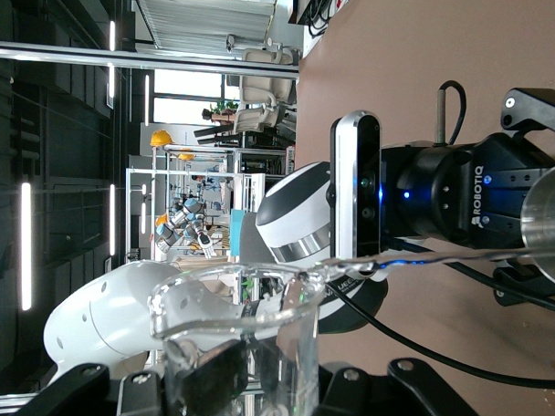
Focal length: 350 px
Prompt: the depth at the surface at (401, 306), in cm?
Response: 55.3 centimetres

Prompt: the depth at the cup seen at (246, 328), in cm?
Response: 10.1 centimetres

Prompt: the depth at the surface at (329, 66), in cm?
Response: 92.5 centimetres

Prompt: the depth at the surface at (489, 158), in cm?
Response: 19.6 centimetres

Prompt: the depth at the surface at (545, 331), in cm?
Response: 31.2 centimetres

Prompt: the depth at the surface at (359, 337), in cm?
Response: 70.8 centimetres

